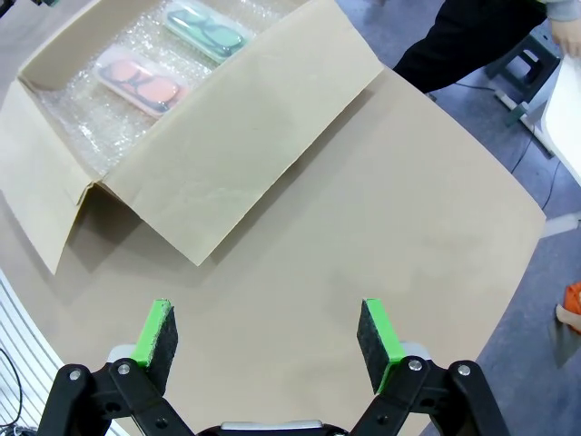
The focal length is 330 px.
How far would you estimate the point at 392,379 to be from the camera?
0.09 m

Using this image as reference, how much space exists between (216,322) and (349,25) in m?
0.39

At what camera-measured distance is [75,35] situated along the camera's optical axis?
1.104 ft

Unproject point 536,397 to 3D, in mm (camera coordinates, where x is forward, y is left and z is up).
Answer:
(1131, -1217, -860)

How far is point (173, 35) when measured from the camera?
41.5 centimetres

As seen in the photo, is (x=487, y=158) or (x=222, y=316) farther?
(x=487, y=158)

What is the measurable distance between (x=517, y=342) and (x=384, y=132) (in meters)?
1.39

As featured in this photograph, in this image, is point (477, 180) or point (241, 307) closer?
point (241, 307)

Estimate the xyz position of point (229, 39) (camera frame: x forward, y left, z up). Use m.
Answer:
(0.392, 0.084, 0.251)

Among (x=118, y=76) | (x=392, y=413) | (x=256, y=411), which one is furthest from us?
(x=118, y=76)

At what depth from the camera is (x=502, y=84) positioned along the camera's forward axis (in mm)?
1500

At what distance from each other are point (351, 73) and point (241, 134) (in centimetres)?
16.5

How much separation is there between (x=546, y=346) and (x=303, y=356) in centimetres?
158.3

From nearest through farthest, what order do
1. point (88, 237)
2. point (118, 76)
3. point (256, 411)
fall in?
point (256, 411) → point (88, 237) → point (118, 76)

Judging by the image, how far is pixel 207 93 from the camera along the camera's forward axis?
0.30 meters

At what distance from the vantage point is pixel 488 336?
1.160 ft

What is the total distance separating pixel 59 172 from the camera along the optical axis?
0.28 m

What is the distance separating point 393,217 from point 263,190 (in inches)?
6.24

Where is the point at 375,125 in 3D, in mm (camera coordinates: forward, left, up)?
(406, -110, 129)

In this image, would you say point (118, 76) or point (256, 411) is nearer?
point (256, 411)

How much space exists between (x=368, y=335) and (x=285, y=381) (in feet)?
0.82

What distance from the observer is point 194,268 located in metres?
0.35

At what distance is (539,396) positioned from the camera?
1131 millimetres
